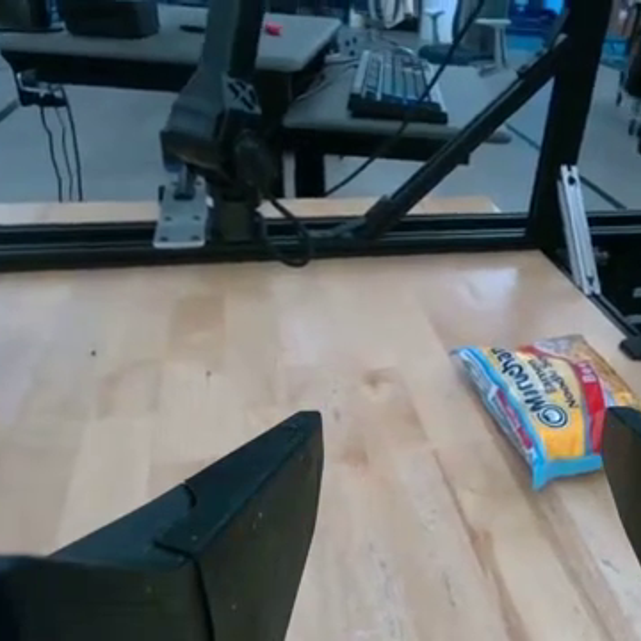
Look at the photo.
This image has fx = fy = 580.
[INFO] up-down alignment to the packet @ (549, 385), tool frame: Down by 12.5 cm.
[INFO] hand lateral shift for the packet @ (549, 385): Right by 9.1 cm.
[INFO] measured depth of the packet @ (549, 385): 41.1 cm.
